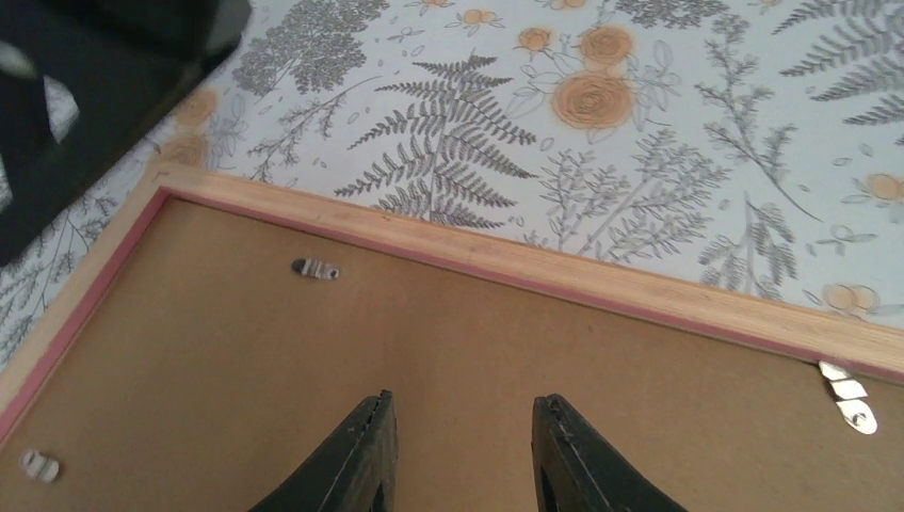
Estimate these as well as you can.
Lateral offset, tool tip to the small metal clip seen at (x=309, y=267)? Answer in centimeters. Number only. Count right as positive. -6.9
Robot, how far forward along the tool axis is the brown backing board seen at (x=230, y=352) from your fingertips? Answer in centimeters. Number only. 8.8
In this picture, the brown backing board seen at (x=230, y=352) is left of the gripper or right? left
Robot, how far forward along the tool axis is the small metal clip seen at (x=309, y=267) from your fingertips? Answer in centimeters. Number only. 11.5
